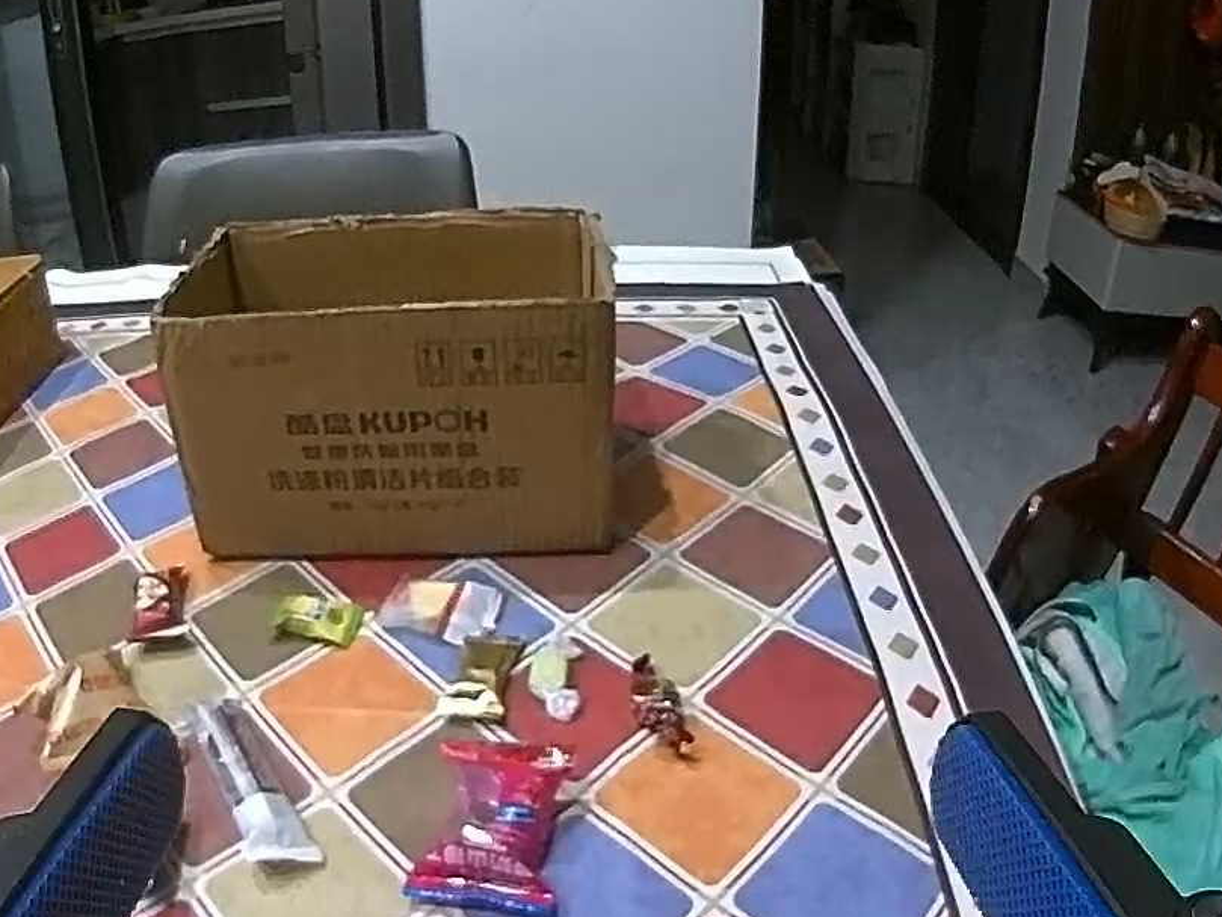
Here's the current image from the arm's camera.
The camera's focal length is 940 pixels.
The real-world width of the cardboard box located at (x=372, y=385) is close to 0.226 metres.
